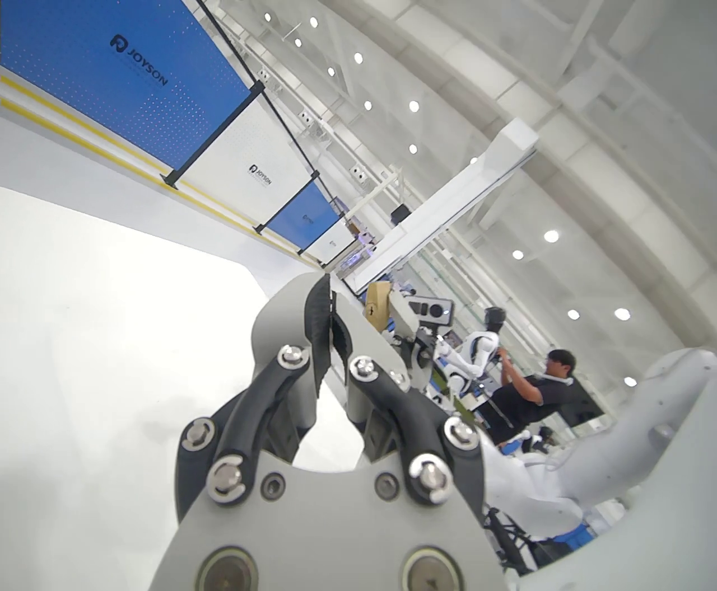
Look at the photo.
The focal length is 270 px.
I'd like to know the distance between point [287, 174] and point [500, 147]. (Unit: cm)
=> 494.2 centimetres
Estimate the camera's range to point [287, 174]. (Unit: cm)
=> 317.5 centimetres
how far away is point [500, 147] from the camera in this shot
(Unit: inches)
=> 215.4 inches
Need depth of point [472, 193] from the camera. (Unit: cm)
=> 587.4 centimetres
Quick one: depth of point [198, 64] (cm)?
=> 172.8 centimetres
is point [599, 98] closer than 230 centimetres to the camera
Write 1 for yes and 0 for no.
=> 0
